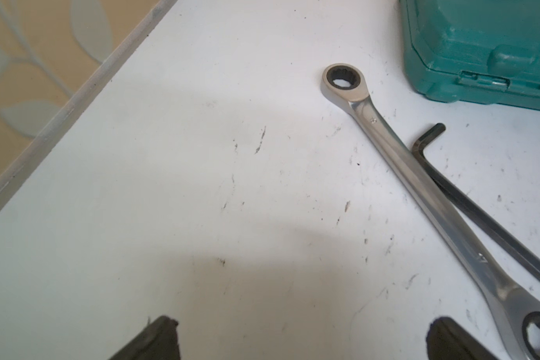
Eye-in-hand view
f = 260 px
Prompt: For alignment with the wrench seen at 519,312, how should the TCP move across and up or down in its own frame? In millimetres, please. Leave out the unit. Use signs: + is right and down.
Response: (113, 32)

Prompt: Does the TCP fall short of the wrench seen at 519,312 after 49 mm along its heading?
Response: No

